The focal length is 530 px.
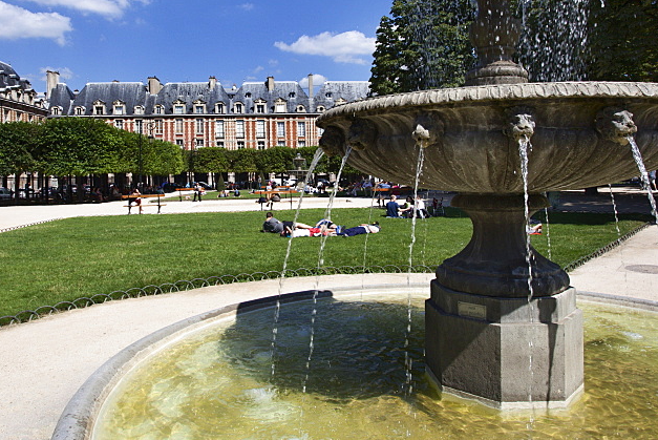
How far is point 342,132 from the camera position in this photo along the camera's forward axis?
4.18 m

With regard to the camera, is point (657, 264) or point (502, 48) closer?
point (502, 48)

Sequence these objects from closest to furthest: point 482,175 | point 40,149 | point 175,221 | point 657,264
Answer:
point 482,175 → point 657,264 → point 175,221 → point 40,149

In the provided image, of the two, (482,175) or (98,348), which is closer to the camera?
(482,175)

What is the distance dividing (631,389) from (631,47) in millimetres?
18127

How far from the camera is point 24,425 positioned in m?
3.68

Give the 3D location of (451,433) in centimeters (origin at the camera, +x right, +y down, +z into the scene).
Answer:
(77, 136, 371)

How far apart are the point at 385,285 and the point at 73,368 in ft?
14.7

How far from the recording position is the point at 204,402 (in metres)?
4.00

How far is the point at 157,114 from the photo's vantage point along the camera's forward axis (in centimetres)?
7154

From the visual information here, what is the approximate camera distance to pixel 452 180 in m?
3.89

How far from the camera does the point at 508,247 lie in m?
4.36

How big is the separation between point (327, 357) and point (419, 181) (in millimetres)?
1997

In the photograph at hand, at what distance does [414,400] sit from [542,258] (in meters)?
1.47

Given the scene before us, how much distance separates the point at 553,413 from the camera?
13.4ft

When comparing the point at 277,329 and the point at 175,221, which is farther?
the point at 175,221

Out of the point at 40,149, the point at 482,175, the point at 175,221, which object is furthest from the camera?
the point at 40,149

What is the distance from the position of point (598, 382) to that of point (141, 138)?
145 ft

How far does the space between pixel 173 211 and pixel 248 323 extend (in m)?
21.1

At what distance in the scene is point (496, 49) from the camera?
188 inches

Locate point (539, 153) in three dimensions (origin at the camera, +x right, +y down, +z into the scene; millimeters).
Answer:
(1306, -432, 3517)

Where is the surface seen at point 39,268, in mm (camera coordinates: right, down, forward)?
(-5778, 975, 9937)

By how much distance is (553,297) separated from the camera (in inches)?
162
